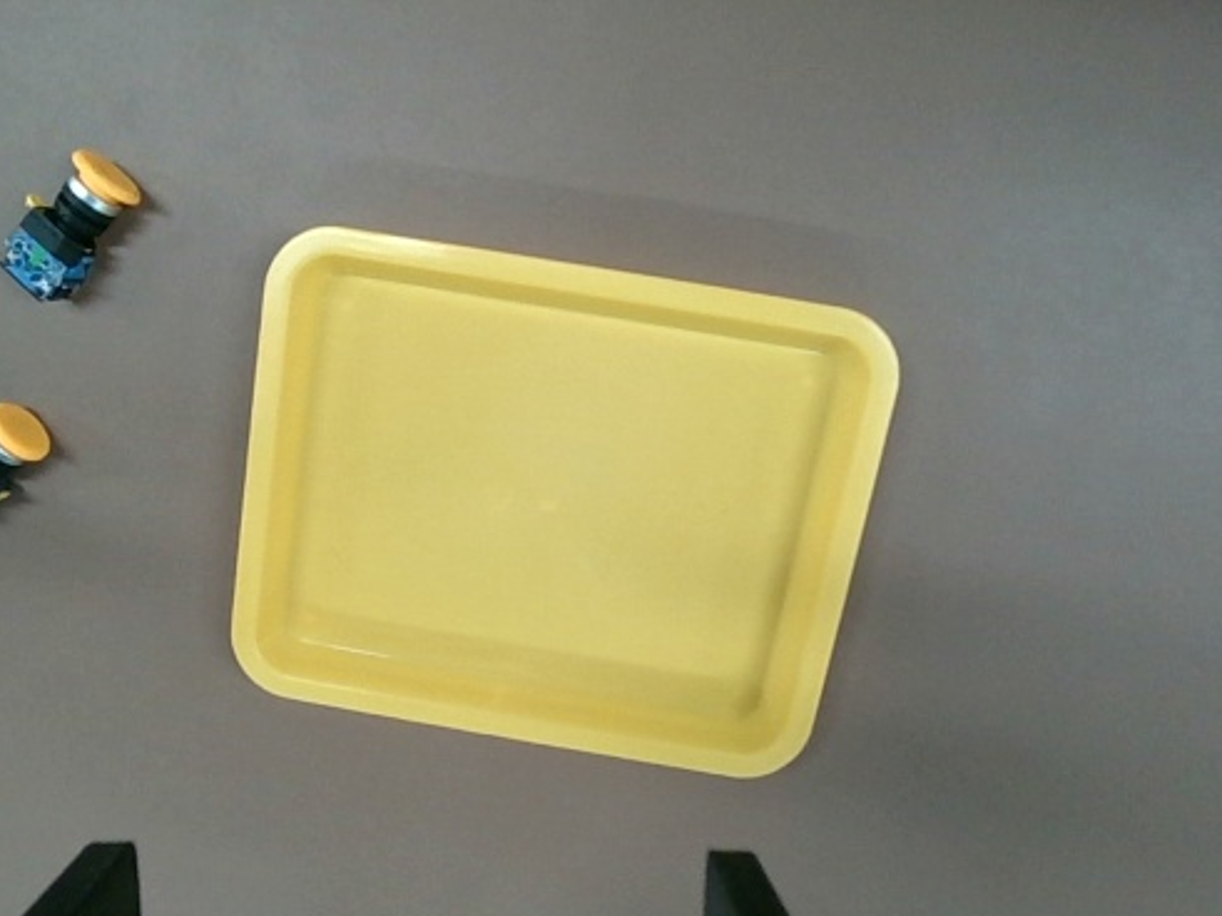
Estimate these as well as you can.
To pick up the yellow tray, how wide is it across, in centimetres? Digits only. 33.4
